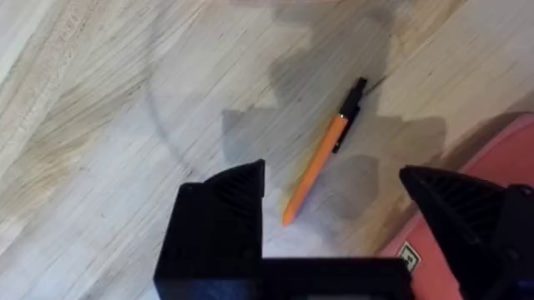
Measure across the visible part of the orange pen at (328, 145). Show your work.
Real size: about 14.5 cm
Opposite edges: (285, 225), (365, 79)
Size in the image = sqrt((365 - 285)^2 + (225 - 79)^2) = 166 px
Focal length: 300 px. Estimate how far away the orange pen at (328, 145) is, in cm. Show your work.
Distance = focal length * real size / size in the image = 300 * 14.5 / 166 = 26.2 cm
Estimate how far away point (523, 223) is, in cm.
13.8
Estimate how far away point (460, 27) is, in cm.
22.6
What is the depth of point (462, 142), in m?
0.251
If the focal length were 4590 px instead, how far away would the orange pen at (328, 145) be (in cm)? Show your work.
Distance = focal length * real size / size in the image = 4590 * 14.5 / 166 = 400.9 cm
